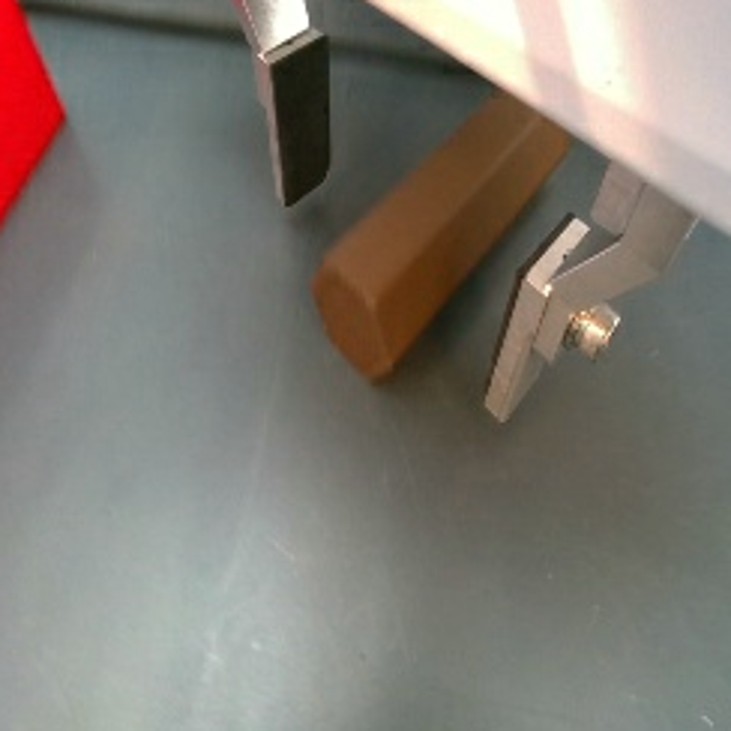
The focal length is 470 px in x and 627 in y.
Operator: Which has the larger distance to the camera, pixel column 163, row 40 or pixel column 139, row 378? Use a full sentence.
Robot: Of pixel column 163, row 40 and pixel column 139, row 378, the one with the larger depth is pixel column 163, row 40.
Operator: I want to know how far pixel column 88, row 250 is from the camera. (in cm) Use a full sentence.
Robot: Measured from the camera, pixel column 88, row 250 is 16.6 cm away.
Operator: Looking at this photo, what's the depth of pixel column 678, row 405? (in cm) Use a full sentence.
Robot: Pixel column 678, row 405 lies at roughly 14.2 cm from the camera.
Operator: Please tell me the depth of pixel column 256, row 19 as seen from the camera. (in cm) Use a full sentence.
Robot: Relative to the camera, pixel column 256, row 19 sits at a depth of 13.3 cm.
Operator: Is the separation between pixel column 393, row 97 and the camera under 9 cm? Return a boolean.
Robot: false
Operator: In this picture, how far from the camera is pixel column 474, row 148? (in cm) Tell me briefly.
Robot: The scene depth at pixel column 474, row 148 is 14.7 cm.
